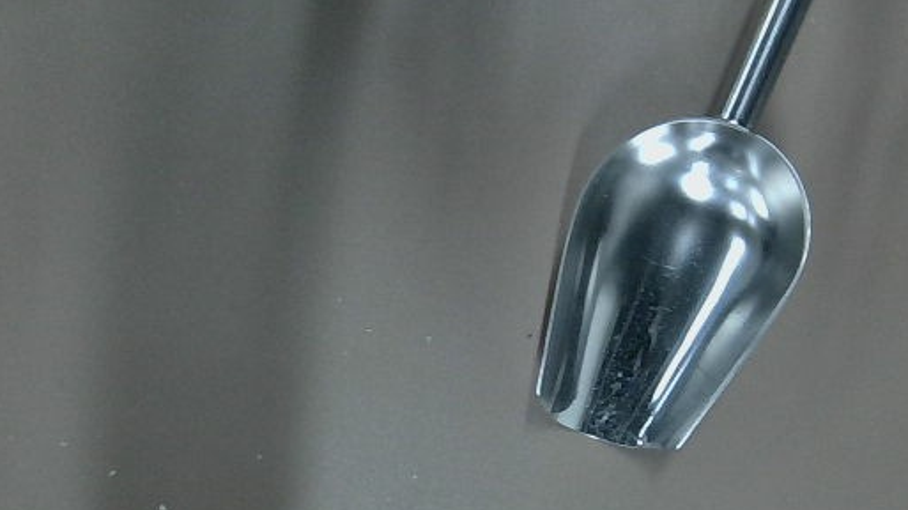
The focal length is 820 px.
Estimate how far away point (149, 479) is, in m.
0.368
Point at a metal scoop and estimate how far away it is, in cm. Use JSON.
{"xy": [680, 289], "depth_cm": 34.7}
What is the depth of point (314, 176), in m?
0.359
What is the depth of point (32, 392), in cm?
35.9
